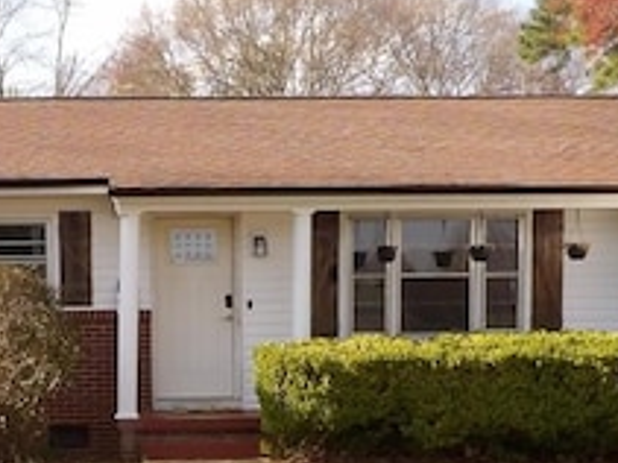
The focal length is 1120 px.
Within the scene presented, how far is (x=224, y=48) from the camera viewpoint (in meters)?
32.5

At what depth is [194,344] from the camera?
1138 cm

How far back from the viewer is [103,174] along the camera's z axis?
1067 centimetres

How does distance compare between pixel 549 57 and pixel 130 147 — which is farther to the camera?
pixel 549 57

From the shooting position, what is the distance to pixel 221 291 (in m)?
11.4

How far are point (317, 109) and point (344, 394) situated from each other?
471 centimetres

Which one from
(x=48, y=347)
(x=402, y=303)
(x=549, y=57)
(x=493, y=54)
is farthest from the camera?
(x=493, y=54)

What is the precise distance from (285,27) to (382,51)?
3288 mm

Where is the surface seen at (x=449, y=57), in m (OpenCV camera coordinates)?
(4.32, -5.44, 35.48)

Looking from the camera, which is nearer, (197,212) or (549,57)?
(197,212)

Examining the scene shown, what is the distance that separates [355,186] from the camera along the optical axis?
35.1ft

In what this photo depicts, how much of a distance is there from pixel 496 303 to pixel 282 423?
2775 millimetres

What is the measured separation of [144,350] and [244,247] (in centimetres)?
142

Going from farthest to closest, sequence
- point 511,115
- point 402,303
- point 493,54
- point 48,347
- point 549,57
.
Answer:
point 493,54 > point 549,57 > point 511,115 > point 402,303 > point 48,347

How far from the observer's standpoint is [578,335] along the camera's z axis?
35.0 feet

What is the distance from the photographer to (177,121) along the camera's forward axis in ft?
42.2

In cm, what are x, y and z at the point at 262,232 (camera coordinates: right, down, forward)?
(-48, 1, 1124)

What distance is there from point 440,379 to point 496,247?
2.00m

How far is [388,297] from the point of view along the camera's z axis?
11.4 m

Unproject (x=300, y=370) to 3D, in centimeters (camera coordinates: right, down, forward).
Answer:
(-9, 123, 1001)

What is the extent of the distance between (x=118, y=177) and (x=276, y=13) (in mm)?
23050

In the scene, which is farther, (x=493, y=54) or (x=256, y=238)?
(x=493, y=54)

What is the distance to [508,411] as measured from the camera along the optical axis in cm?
1015
